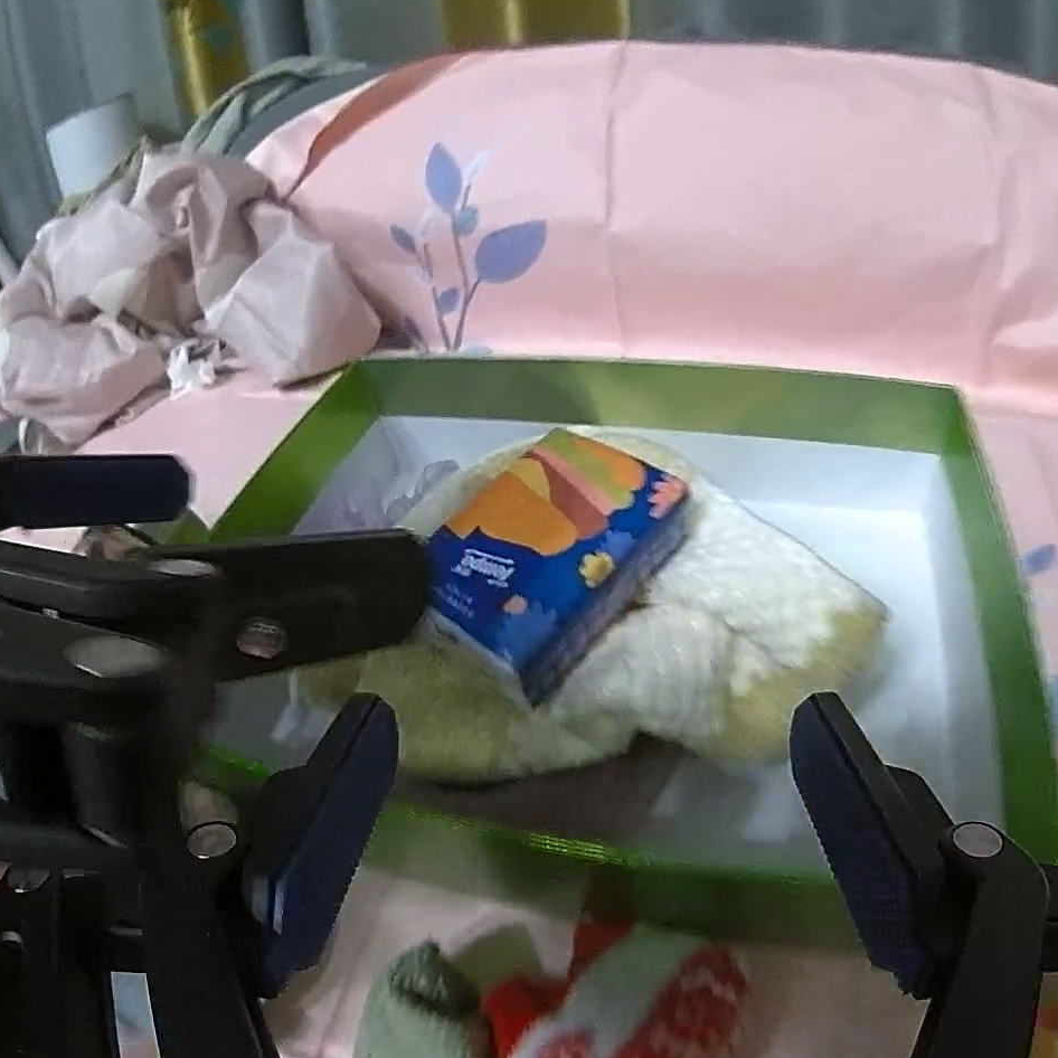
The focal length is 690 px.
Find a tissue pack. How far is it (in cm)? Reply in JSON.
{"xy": [556, 546], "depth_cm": 17.3}
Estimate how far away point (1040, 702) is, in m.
0.143
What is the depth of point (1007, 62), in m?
0.581
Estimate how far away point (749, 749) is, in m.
0.186
